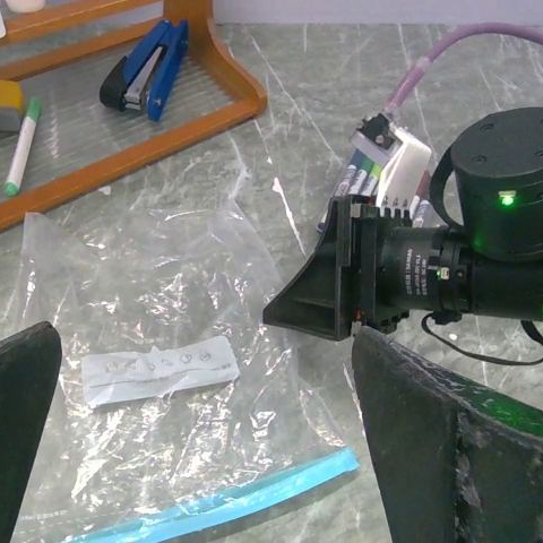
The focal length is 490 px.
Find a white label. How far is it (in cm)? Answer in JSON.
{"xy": [123, 376], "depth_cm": 39.2}
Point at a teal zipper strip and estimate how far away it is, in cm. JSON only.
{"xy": [243, 500], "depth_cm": 34.9}
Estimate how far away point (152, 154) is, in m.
0.487
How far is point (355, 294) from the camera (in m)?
0.337
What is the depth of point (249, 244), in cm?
47.6
